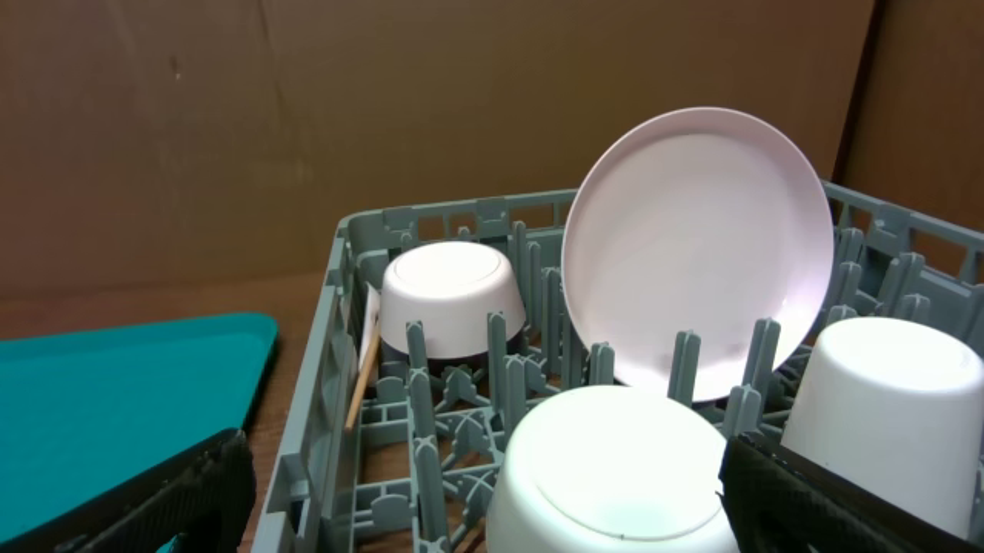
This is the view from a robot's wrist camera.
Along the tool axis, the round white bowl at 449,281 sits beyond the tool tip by 24.5 centimetres.
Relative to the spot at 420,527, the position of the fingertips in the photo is higher.
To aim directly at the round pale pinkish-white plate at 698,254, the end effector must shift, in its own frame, down.
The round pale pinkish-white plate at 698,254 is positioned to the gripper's right.
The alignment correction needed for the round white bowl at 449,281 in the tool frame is 2.8 centimetres left and 7.9 centimetres down.
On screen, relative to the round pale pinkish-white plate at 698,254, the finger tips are lower.
